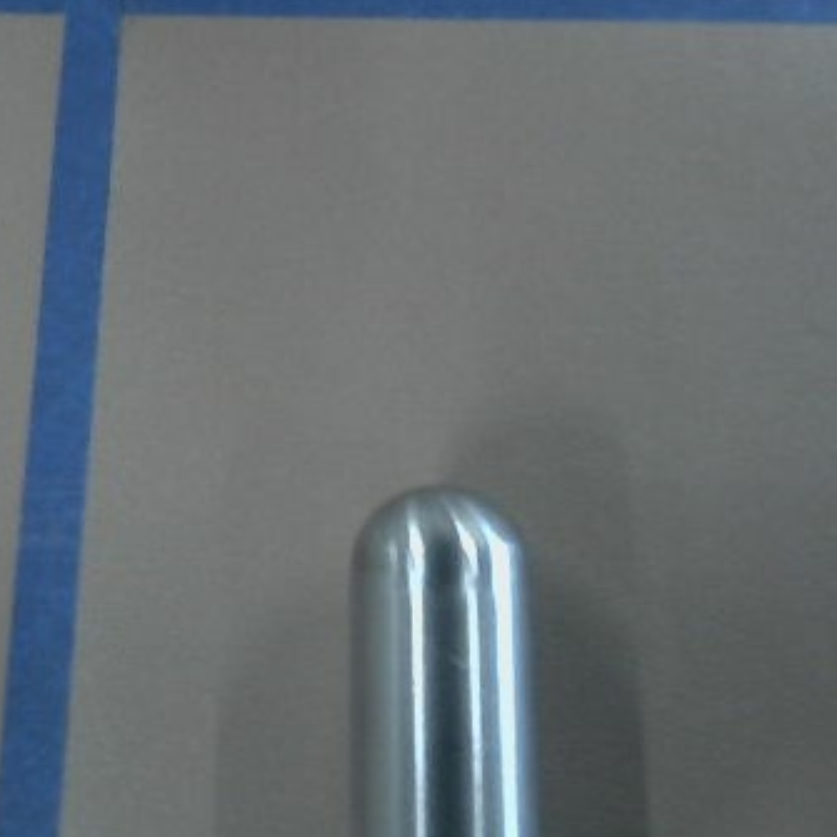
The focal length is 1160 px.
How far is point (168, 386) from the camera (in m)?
0.188
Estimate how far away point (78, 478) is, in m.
0.184
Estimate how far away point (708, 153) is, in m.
0.195
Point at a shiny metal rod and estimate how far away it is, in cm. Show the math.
Location: (445, 785)
Endpoints: (352, 701), (527, 694)
Size in pixels = sqrt((527 - 352)**2 + (701 - 694)**2) = 175 px
Physical size ~ 2.4 cm
Depth = focal length * physical size / size in pixels = 1160 * 2.4 / 175 = 15.9 cm
